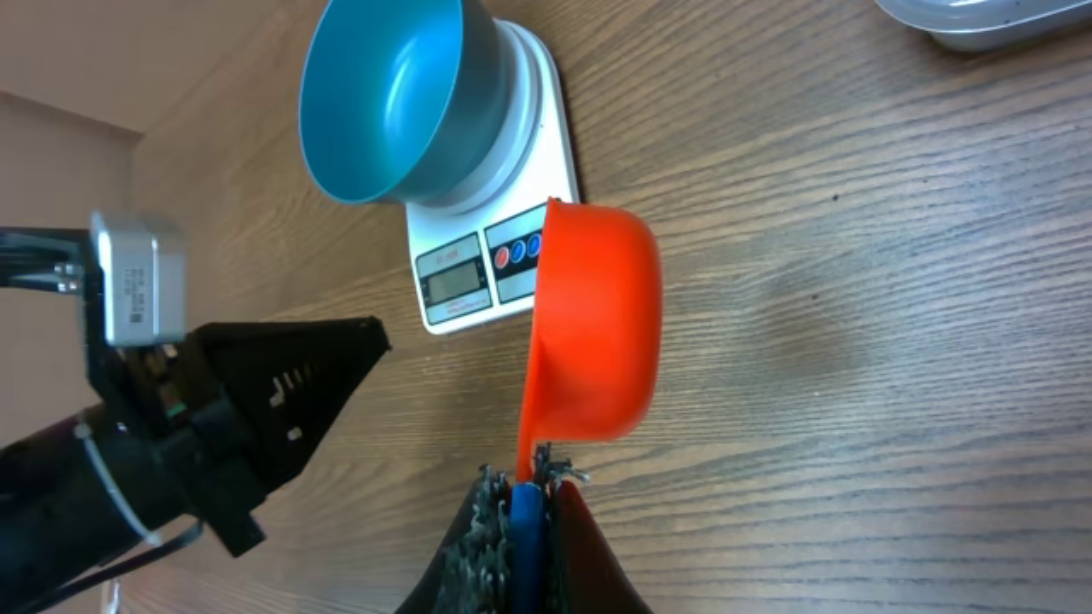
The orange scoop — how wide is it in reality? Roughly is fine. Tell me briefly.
About 1 in across.

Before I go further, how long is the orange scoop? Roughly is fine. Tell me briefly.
Estimated 2 in.

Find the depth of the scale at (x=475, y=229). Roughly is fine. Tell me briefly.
About 16 in from the camera.

